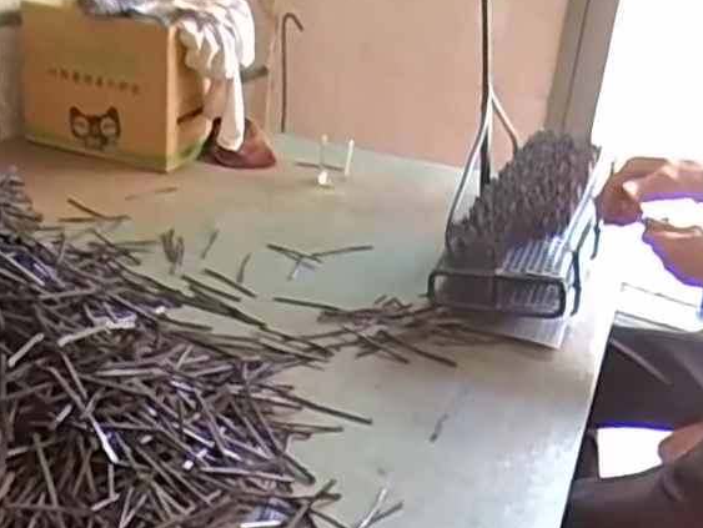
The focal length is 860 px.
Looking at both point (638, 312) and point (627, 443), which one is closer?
point (627, 443)

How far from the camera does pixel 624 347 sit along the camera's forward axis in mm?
1224

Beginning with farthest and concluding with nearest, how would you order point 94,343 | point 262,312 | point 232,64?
1. point 232,64
2. point 262,312
3. point 94,343

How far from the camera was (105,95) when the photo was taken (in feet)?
4.756

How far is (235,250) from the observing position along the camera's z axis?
1.221 metres

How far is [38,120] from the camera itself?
59.85 inches

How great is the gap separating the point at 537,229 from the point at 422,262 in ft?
0.653

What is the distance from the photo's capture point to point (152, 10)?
4.459ft

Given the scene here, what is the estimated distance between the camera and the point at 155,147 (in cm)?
146.4

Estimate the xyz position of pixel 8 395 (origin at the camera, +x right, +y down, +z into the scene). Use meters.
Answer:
(-0.246, 0.094, 0.606)

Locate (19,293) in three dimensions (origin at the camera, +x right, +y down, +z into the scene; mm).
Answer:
(-268, 24, 682)

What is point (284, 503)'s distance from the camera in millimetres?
682

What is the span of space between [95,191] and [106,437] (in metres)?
0.798

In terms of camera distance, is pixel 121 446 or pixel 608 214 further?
pixel 608 214

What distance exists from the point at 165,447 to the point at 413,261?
2.027 ft

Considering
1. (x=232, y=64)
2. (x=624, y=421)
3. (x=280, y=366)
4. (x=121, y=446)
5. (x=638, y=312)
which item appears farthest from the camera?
(x=638, y=312)

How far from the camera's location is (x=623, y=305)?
7.730ft

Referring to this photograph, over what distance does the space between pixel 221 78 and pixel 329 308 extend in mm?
591

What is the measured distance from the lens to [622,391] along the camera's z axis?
1.240 metres

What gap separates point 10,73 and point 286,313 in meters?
0.818

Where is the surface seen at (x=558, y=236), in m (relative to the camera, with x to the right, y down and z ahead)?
(0.248, -0.033, 1.051)

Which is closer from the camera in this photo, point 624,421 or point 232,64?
point 624,421

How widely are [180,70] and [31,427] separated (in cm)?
93.3
